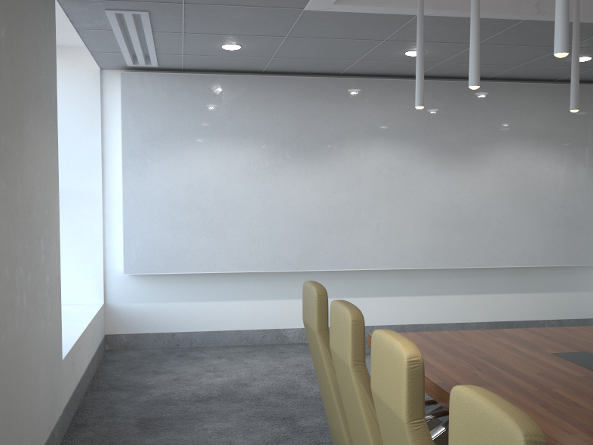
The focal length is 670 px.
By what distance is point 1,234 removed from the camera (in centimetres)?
363

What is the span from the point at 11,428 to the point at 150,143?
193 inches

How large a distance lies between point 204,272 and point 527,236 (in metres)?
4.35

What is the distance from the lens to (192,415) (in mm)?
5887

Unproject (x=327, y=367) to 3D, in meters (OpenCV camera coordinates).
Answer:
(0.18, 0.84, 3.87)

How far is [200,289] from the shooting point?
28.1 ft

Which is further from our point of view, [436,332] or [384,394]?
[436,332]

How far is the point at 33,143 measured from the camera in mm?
4444

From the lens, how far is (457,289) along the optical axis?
915 cm

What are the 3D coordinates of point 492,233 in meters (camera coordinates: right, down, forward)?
(2.62, 0.15, 8.98)

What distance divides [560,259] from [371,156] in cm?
300

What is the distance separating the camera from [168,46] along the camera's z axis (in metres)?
7.01

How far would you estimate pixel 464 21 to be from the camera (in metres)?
6.06

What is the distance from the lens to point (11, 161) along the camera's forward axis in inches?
152

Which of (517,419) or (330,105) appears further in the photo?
(330,105)

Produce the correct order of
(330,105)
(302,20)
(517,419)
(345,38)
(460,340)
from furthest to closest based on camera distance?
1. (330,105)
2. (345,38)
3. (302,20)
4. (460,340)
5. (517,419)

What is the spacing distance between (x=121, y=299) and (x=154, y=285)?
44 centimetres

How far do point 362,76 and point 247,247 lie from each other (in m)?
2.70

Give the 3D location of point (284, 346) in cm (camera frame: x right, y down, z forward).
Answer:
(-16, 160, 860)

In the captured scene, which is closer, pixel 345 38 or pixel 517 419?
pixel 517 419

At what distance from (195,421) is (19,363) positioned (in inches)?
83.1

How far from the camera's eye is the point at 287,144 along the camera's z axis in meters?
8.47

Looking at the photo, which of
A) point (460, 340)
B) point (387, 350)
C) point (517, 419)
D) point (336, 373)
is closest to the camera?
point (517, 419)
